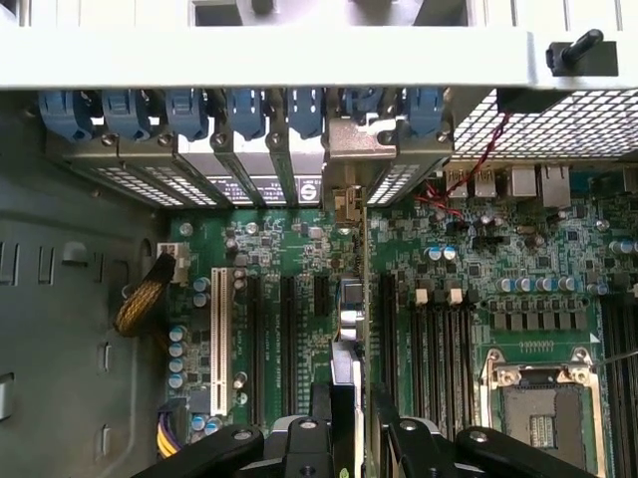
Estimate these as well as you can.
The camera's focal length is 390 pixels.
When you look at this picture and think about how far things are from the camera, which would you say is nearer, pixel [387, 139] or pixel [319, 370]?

pixel [387, 139]

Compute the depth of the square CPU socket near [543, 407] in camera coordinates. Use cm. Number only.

24.1

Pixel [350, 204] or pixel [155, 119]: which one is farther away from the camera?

pixel [350, 204]

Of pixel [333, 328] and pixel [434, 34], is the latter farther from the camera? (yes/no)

No

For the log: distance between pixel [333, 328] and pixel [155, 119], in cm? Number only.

16.0

